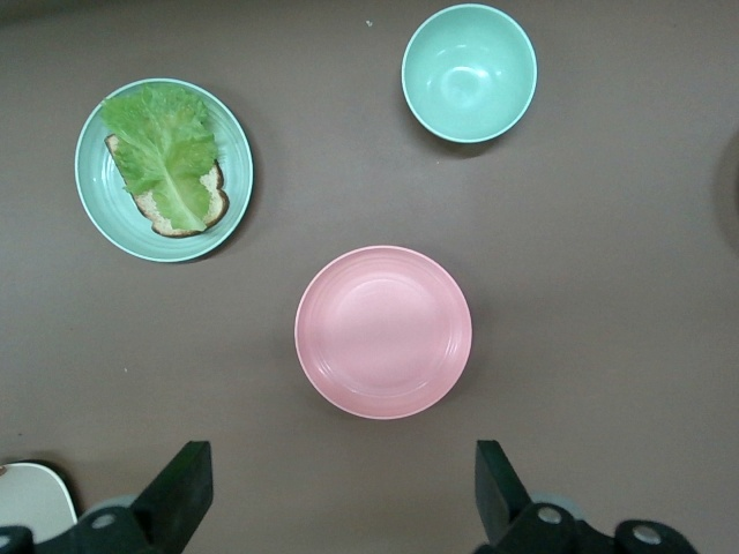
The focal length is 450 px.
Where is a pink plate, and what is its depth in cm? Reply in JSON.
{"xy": [383, 322], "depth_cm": 51.9}
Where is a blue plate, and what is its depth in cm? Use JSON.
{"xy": [111, 208], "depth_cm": 50.9}
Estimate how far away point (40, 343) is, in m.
0.536
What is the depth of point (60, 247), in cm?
52.5
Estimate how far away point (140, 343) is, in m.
0.533
